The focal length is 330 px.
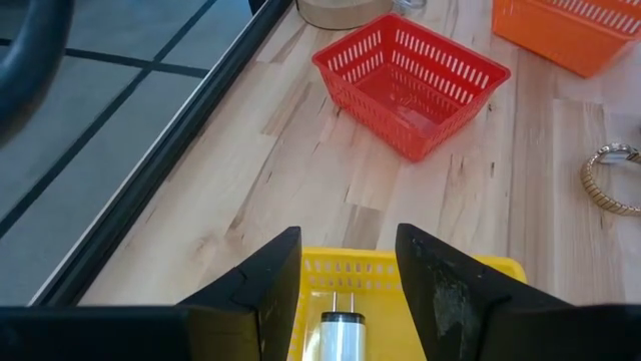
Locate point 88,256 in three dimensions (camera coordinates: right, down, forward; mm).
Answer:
(-205, 64, 282)

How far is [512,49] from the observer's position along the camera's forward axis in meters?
0.380

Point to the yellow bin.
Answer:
(502, 267)

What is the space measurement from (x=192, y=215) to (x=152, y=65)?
2.118 m

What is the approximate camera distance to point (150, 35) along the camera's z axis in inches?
89.22

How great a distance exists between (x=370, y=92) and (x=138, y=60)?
88.62 inches

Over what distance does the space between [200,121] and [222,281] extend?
1.116ft

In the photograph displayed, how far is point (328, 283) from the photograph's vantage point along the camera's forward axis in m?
0.239

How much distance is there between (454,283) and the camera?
69mm

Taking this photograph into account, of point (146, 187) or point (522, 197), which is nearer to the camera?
point (522, 197)

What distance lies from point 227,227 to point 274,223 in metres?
0.044

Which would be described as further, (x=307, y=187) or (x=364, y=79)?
(x=364, y=79)

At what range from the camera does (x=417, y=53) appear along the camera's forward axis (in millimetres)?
348

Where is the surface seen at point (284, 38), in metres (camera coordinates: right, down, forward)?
(-0.053, -0.203, 0.453)

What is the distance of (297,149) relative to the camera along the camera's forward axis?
338mm

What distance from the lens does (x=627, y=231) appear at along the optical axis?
0.250 metres

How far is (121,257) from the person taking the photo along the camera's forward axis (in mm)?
294

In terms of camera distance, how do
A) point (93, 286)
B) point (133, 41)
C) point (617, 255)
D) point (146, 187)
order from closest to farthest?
point (617, 255) → point (93, 286) → point (146, 187) → point (133, 41)
